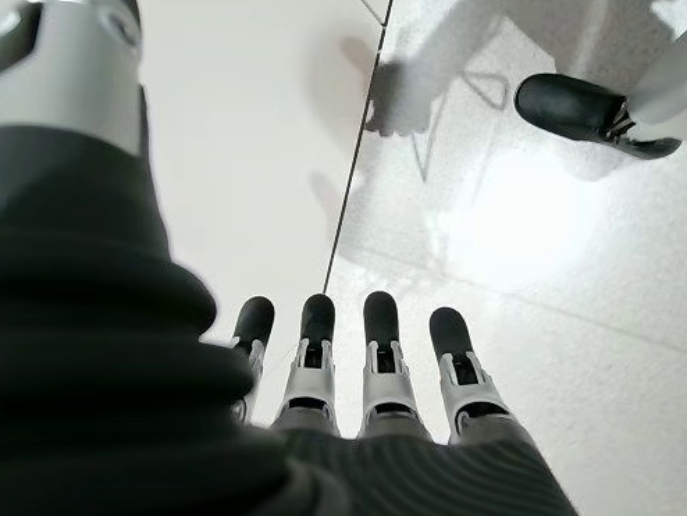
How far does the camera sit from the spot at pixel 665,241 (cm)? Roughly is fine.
The camera is 54 cm from the spot at pixel 665,241.
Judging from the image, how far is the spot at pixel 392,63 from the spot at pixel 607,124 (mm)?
I get 265 mm.
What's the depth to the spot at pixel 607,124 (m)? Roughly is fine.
Approximately 0.49 m.
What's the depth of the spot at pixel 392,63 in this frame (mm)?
It's roughly 572 mm from the lens.
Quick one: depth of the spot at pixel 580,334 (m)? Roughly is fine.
It's 0.58 m away.
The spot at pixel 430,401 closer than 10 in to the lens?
No
